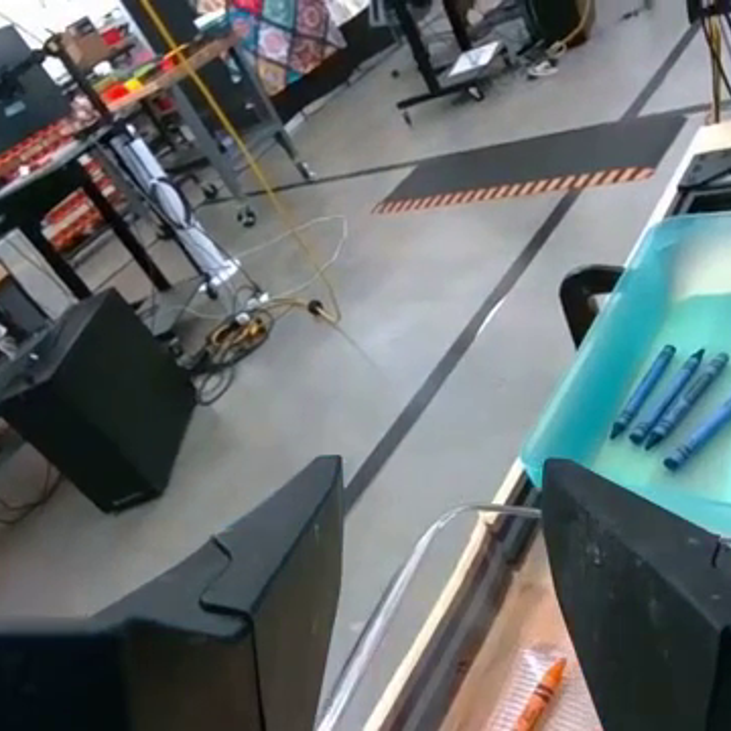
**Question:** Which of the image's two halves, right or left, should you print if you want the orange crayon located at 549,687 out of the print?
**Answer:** Left.

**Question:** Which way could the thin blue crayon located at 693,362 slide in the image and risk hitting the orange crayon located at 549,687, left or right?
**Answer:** Left.

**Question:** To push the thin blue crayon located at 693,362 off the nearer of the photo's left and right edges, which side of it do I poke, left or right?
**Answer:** Left.

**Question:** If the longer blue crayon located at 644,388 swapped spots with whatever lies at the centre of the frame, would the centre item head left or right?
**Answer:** Right.

